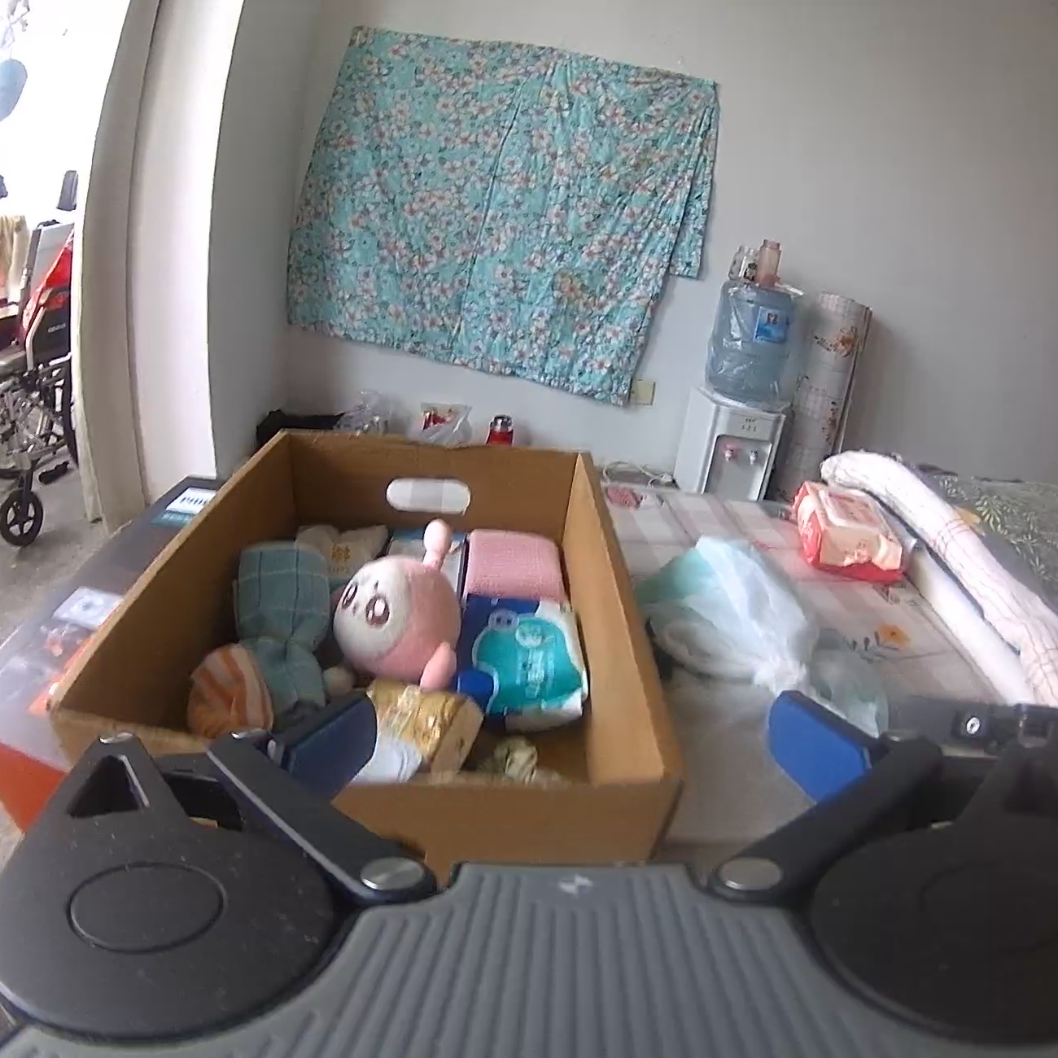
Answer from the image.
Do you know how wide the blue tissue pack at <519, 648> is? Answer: Approximately 86 mm.
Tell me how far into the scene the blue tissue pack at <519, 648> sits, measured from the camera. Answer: Approximately 417 mm.
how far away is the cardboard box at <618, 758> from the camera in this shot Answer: Approximately 313 mm.
